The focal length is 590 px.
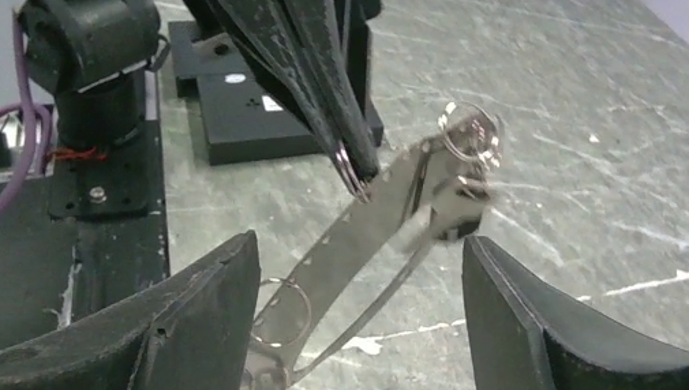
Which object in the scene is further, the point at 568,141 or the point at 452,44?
the point at 452,44

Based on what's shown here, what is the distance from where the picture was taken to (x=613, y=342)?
7.4 centimetres

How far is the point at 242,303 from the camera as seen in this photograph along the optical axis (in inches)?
5.24

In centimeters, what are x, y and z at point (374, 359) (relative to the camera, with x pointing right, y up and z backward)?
(2.1, -11.3, -41.3)

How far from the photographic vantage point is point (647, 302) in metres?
0.471

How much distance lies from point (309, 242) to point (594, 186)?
0.946ft

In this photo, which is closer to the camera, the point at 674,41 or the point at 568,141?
the point at 568,141

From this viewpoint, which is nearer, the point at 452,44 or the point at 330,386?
the point at 330,386

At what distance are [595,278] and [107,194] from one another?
15.79 inches

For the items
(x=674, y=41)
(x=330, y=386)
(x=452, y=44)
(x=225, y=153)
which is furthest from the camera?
(x=674, y=41)

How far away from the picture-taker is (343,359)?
1.347 feet

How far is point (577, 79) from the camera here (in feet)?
2.268

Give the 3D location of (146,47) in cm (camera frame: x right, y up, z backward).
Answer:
(-14.8, 11.2, -45.2)

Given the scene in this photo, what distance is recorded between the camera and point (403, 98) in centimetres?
62.4

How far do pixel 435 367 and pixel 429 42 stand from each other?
425 mm

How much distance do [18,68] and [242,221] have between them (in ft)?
0.648

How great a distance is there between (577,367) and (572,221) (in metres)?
0.498

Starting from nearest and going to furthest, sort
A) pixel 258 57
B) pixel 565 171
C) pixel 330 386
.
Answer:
pixel 258 57, pixel 330 386, pixel 565 171

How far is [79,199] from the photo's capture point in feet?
1.538

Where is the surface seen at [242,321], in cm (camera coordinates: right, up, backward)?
(-2.2, -2.8, -13.3)

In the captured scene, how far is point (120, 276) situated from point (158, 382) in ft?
1.234

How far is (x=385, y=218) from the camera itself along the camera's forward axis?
185 millimetres

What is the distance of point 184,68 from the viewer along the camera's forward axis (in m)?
0.576
